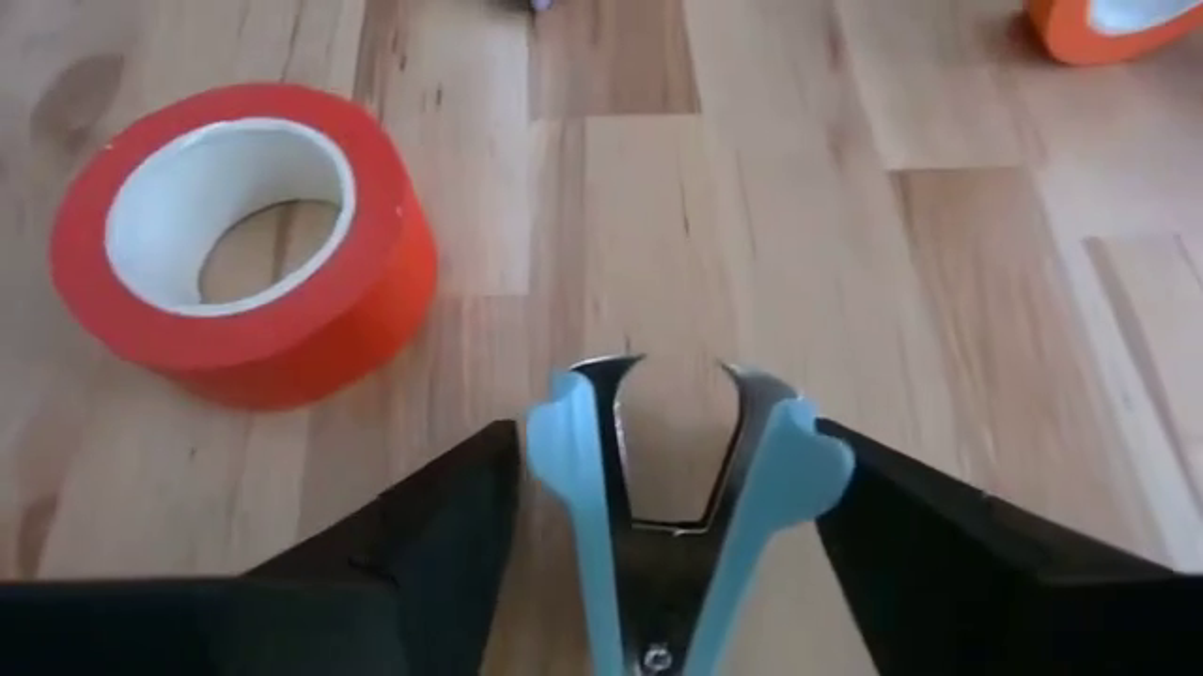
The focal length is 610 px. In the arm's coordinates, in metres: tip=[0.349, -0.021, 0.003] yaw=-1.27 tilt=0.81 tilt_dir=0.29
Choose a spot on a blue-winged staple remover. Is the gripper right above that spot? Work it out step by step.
Blue-winged staple remover: pixel (651, 579)
Going straight down, the gripper lands at: (660, 467)
Offset right in the image ≈ -0.004 m
Offset up in the image ≈ -0.023 m
Image right, in the arm's axes = (cos(yaw), sin(yaw)) = (cos(-1.27), sin(-1.27)) = (0.296, -0.955)
Image up, in the arm's axes = (-sin(yaw), cos(yaw)) = (0.955, 0.296)
Move = offset right × image right + offset up × image up = -0.004 × (0.296, -0.955) + (-0.023) × (0.955, 0.296) = (-0.023, -0.003) m
Goal = tip + move = (0.349, -0.021) + (-0.023, -0.003) = (0.326, -0.024) m
Length of the move = √((-0.023)² + (-0.003)²) = 0.023 m
Lined up (within 0.02 m)? 0.023 ≥ 0.02, so no
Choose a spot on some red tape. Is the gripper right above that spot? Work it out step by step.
Red tape: pixel (247, 233)
Going straight down, the gripper lands at: (660, 467)
Offset right in the image ≈ -0.095 m
Offset up in the image ≈ 0.051 m
Image right, in the arm's axes = (cos(yaw), sin(yaw)) = (cos(-1.27), sin(-1.27)) = (0.296, -0.955)
Image up, in the arm's axes = (-sin(yaw), cos(yaw)) = (0.955, 0.296)
Move = offset right × image right + offset up × image up = -0.095 × (0.296, -0.955) + 0.051 × (0.955, 0.296) = (0.021, 0.106) m
Goal = tip + move = (0.349, -0.021) + (0.021, 0.106) = (0.370, 0.085) m
Length of the move = √(0.021² + 0.106²) = 0.108 m
Lined up (within 0.02 m)? 0.108 ≥ 0.02, so no
